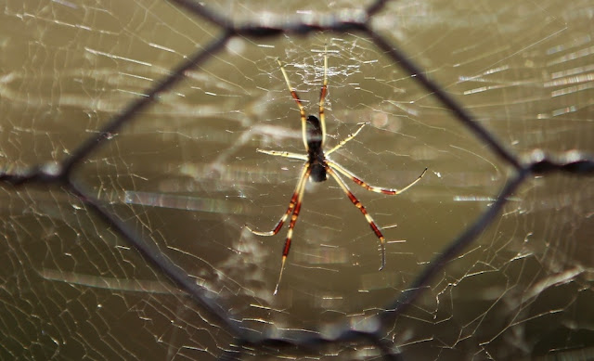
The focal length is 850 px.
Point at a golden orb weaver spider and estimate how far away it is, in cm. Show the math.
Pixel: (320, 171)
Endpoints: (324, 52), (380, 269)
Apparent span = √((380 − 324)² + (269 − 52)²) = 224 px
Actual span ≈ 3.4 cm
Depth = focal length × actual span ÷ apparent span = 850 × 3.4 ÷ 224 = 12.9 cm
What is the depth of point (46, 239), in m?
0.12
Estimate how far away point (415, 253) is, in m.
0.12
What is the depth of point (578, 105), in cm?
11.1
